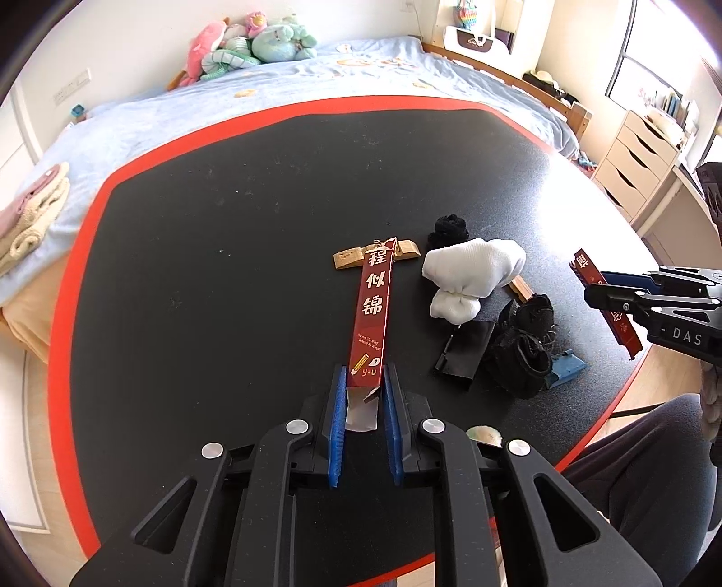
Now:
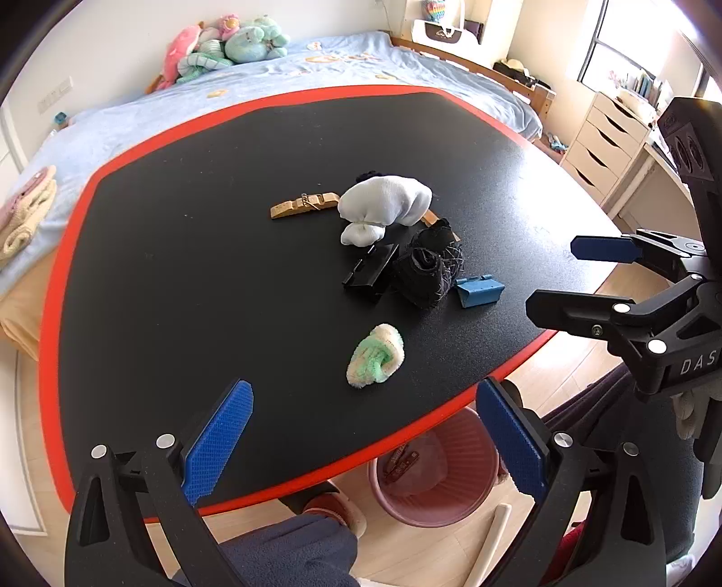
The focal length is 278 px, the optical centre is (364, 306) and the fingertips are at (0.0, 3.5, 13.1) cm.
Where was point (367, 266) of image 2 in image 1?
[457, 344]
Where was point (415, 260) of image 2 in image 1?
[521, 351]
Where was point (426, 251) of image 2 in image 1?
[530, 339]
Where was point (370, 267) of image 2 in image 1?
[460, 345]
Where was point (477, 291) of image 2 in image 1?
[565, 374]
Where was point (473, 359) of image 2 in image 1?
[553, 444]
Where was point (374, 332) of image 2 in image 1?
[474, 434]
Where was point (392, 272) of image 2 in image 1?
[488, 356]
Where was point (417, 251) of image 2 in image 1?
[522, 339]
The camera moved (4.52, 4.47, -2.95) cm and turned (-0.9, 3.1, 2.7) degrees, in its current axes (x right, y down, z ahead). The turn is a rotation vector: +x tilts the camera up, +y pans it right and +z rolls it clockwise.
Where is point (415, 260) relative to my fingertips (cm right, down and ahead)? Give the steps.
In image 1: (521, 351)
Lens distortion: too large to triangulate
Depth ≈ 16.0 cm
Right of the camera = (x - centre x) * depth / focal length = (415 - 364) * 16.0 / 278 = 2.9 cm
Down from the camera = (y - centre y) * depth / focal length = (260 - 306) * 16.0 / 278 = -2.6 cm
Offset = (right, down, depth) - fingertips = (2.9, -2.6, 16.0) - (0.0, 3.5, 13.1) = (2.9, -6.1, 2.9) cm
Would closing now pinch that exact spot? no
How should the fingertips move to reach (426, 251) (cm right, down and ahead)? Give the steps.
In image 1: (530, 339)
Lens distortion: too large to triangulate
Depth ≈ 16.6 cm
Right of the camera = (x - centre x) * depth / focal length = (426 - 364) * 16.6 / 278 = 3.7 cm
Down from the camera = (y - centre y) * depth / focal length = (251 - 306) * 16.6 / 278 = -3.3 cm
Offset = (right, down, depth) - fingertips = (3.7, -3.3, 16.6) - (0.0, 3.5, 13.1) = (3.7, -6.8, 3.5) cm
Would closing now pinch that exact spot? no
